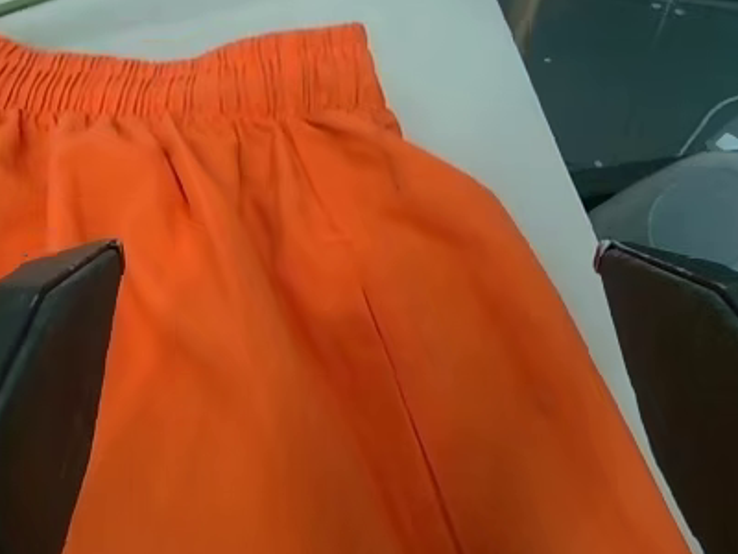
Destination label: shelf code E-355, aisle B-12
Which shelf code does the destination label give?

E-355

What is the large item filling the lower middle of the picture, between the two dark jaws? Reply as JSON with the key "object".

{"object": "orange garment"}

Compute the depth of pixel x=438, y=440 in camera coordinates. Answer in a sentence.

Relative to the camera, pixel x=438, y=440 sits at a depth of 17.2 centimetres.

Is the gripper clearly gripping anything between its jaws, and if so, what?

No, nothing clearly gripped

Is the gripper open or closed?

Open

